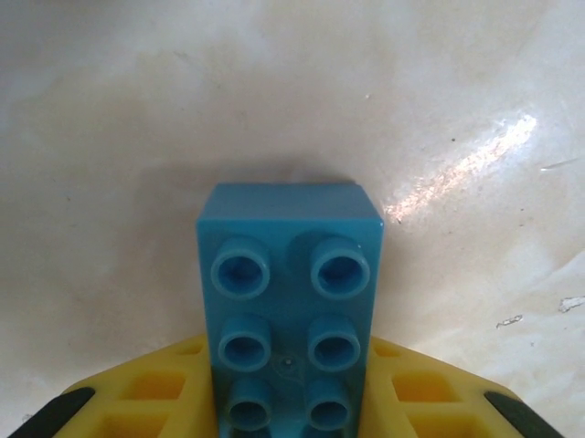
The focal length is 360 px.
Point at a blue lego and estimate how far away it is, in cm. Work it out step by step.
Location: (289, 251)
Edges: (206, 310), (372, 310)
Size in the image = 372 − 206 = 166 px
True size ≈ 3.0 cm
Depth = focal length × true size ÷ size in the image = 360 × 3.0 ÷ 166 = 6.5 cm
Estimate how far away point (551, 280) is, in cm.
9.0
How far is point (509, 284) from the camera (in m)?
0.090
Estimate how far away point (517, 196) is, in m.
0.081
